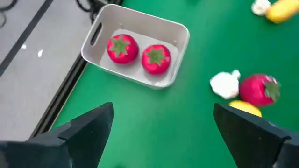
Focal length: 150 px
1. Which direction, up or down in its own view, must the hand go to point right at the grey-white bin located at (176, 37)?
up
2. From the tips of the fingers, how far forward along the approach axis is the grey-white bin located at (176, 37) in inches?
11.0
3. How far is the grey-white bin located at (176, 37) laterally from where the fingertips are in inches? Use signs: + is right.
2.0
